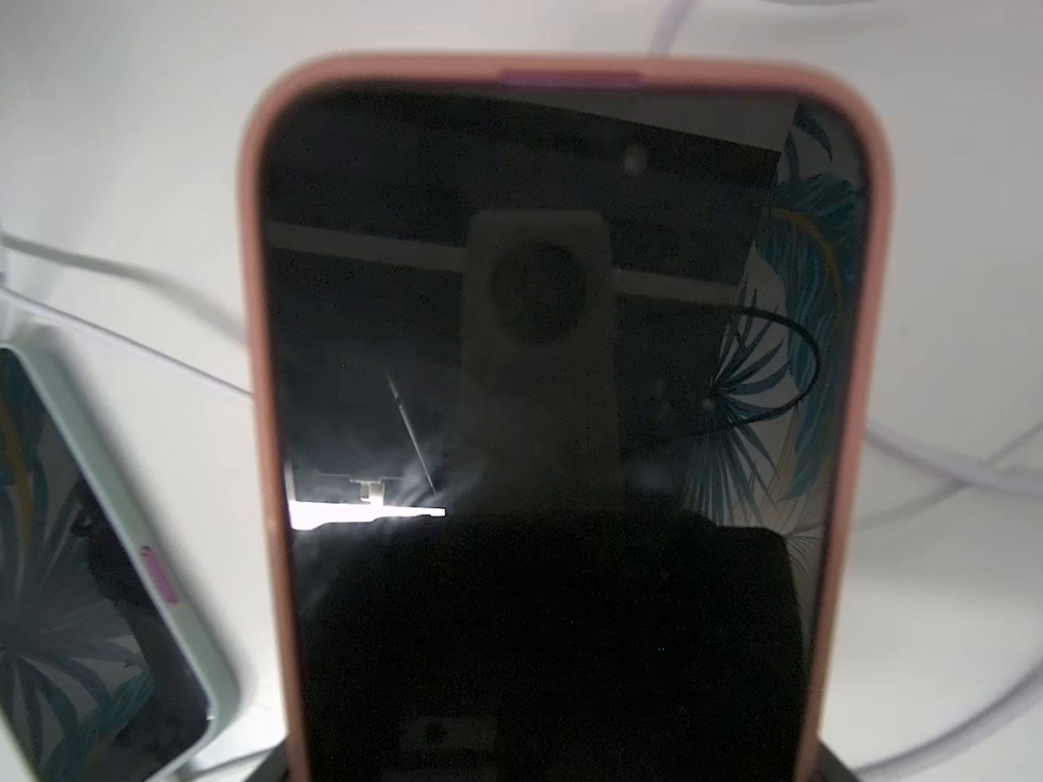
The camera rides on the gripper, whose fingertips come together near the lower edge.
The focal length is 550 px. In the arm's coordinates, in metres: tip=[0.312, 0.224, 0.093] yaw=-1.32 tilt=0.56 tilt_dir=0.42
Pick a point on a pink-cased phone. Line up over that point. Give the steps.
Pink-cased phone: pixel (415, 71)
Going straight down, the gripper lands at: (577, 625)
Error right in the image ≈ -0.011 m
Error up in the image ≈ 0.083 m
Image right, in the arm's axes = (cos(yaw), sin(yaw)) = (cos(-1.32), sin(-1.32)) = (0.248, -0.969)
Image up, in the arm's axes = (-sin(yaw), cos(yaw)) = (0.969, 0.248)
Move = error right × image right + error up × image up = -0.011 × (0.248, -0.969) + 0.083 × (0.969, 0.248) = (0.078, 0.031) m
Goal = tip + move = (0.312, 0.224) + (0.078, 0.031) = (0.390, 0.255) m
Distance to move = √(0.078² + 0.031²) = 0.084 m
Lined up before the move (within 0.02 m)? 0.084 ≥ 0.02, so no
